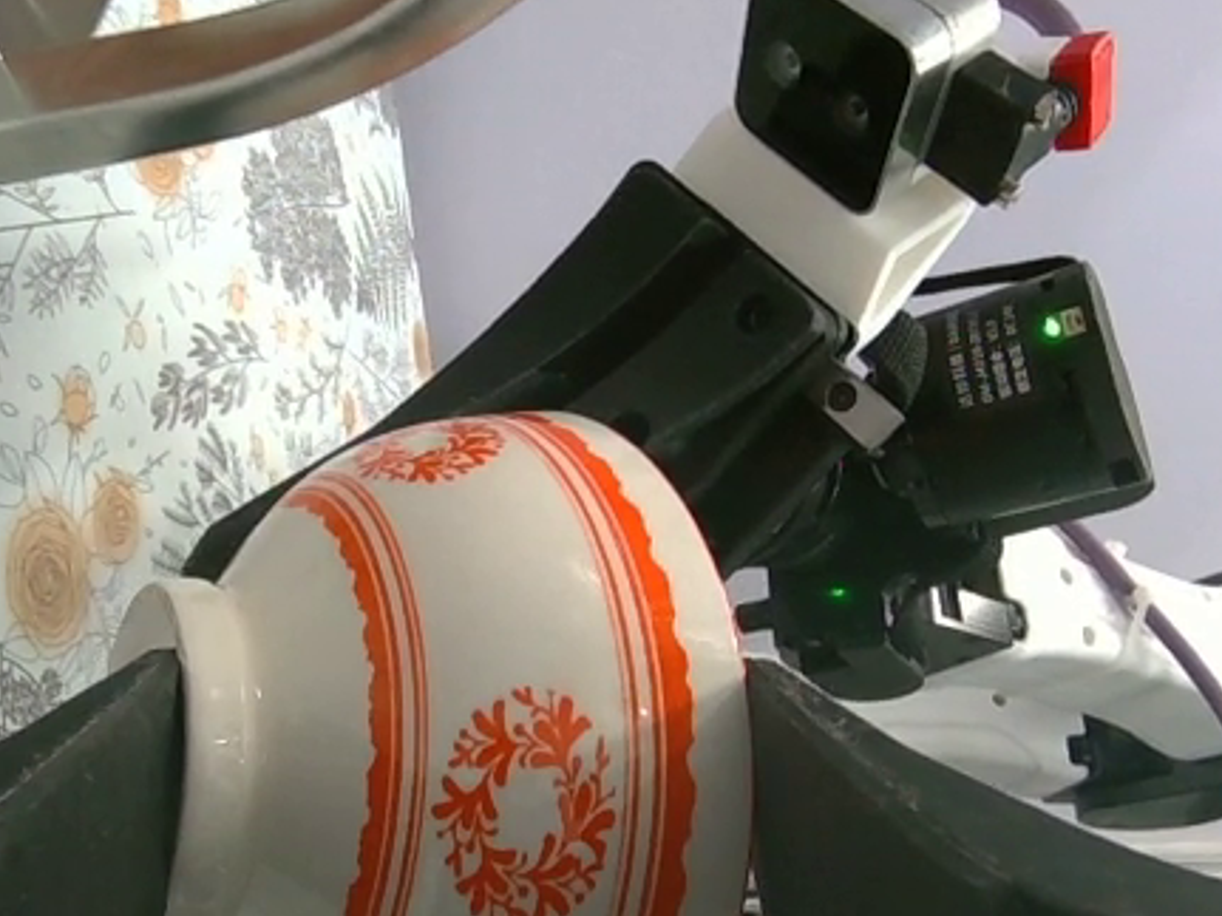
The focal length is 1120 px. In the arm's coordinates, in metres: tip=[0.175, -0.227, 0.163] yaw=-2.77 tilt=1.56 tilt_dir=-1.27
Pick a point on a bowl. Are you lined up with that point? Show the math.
Bowl: at (469, 823)
Where the gripper would land if it went straight down: left of the picture
Offset right in the picture ≈ -0.009 m, ignoring height (the point only appears right of the landing spot because of the viewpoint)
Offset up in the picture ≈ -0.024 m
Picture right, in the arm's axes = (cos(yaw), sin(yaw)) = (cos(-2.77), sin(-2.77)) = (-0.932, -0.363)
Picture up, in the arm's axes = (-sin(yaw), cos(yaw)) = (0.363, -0.932)
Move = offset right × picture right + offset up × picture up = -0.009 × (-0.932, -0.363) + (-0.024) × (0.363, -0.932) = (0.000, 0.026) m
Target = tip + move = (0.175, -0.227) + (0.000, 0.026) = (0.175, -0.201) m
Distance to move = √(0.000² + 0.026²) = 0.026 m
Lined up (within 0.02 m)? 0.026 ≥ 0.02, so no
